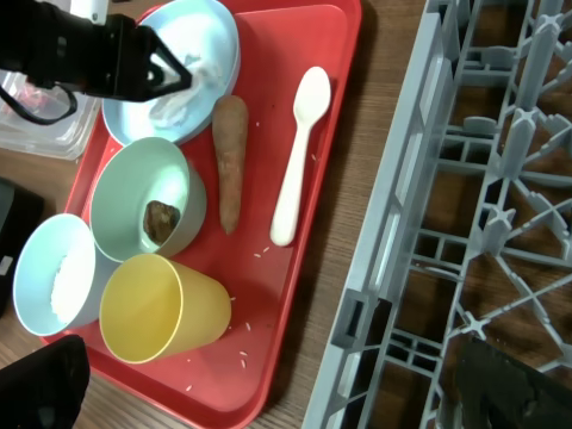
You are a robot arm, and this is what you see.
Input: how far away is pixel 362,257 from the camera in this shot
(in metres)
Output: 0.198 m
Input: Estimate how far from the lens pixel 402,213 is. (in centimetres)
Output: 23.5 cm
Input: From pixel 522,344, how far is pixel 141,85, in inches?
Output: 13.6 in
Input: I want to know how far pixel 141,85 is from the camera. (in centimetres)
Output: 33.1 cm
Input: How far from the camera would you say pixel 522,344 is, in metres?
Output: 0.245 m
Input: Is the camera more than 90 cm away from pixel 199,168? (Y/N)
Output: N
